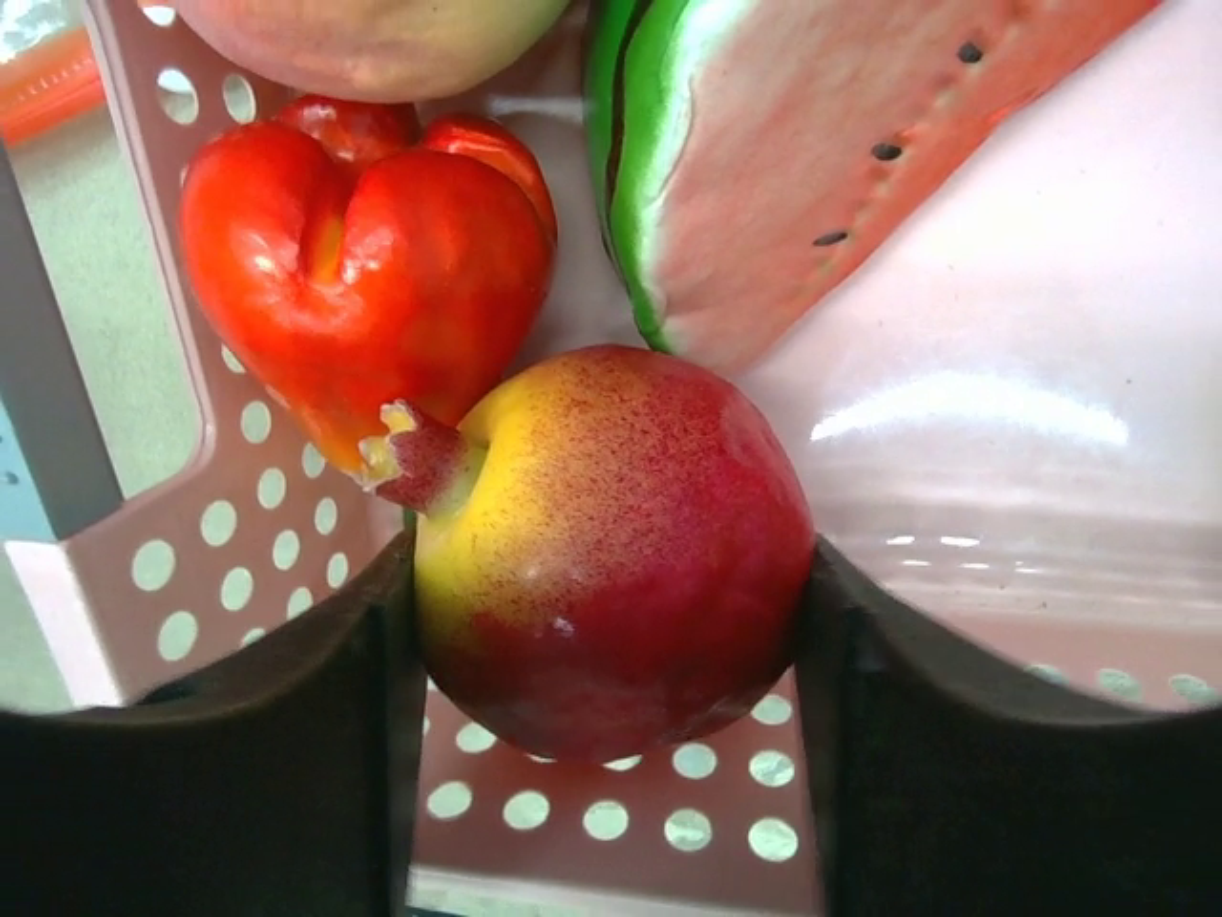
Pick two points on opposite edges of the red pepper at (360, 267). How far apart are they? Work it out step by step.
Actual size ~ 5.9 cm
Opposite edges: (219, 337), (543, 178)
Size in the image = sqrt((543 - 219)**2 + (337 - 178)**2) = 361 px
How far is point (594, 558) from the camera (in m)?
0.103
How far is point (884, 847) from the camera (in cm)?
8.7
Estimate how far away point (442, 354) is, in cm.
11.9
